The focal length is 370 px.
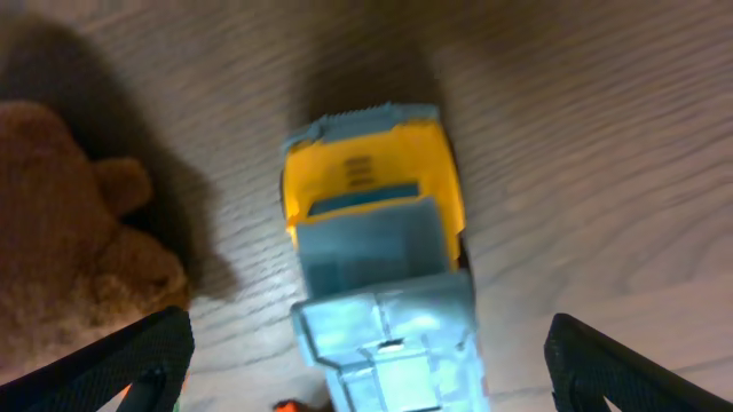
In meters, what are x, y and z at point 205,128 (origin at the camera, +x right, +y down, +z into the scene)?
(-0.065, -0.031, 0.154)

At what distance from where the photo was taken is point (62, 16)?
142mm

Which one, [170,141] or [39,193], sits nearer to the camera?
[39,193]

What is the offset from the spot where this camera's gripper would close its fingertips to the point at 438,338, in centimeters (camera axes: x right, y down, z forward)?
(1.9, -0.1, -0.1)

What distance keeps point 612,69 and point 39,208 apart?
208mm

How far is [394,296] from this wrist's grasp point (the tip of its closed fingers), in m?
0.02

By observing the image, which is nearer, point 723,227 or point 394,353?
point 394,353

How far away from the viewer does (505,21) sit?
0.448 ft

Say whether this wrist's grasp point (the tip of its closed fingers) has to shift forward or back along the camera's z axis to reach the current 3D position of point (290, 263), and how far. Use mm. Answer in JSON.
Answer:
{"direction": "forward", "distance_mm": 77}

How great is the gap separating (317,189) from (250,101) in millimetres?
62

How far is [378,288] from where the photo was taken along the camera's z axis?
0.09 meters

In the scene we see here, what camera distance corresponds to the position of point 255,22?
5.52 inches

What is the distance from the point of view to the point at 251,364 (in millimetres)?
191

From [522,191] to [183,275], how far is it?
149 mm

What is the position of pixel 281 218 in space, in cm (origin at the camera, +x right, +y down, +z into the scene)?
(-3.6, 0.6, 16.5)

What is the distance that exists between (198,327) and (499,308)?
0.485ft

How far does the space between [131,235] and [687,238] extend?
234mm

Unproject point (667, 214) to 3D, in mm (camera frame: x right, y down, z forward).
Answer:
(130, 4, 157)

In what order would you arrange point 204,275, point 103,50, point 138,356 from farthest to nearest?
point 204,275 > point 103,50 > point 138,356

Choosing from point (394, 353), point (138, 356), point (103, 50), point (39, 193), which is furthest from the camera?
point (103, 50)

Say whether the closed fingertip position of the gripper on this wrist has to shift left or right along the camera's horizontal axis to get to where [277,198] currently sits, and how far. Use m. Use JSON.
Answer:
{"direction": "left", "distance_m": 0.037}

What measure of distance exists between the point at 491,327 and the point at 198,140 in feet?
0.52

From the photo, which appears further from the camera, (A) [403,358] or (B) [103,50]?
(B) [103,50]

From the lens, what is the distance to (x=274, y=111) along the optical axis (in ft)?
0.49

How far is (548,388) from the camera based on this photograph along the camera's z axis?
7.40 inches

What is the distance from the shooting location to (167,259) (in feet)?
0.51

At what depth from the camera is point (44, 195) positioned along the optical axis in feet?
0.40
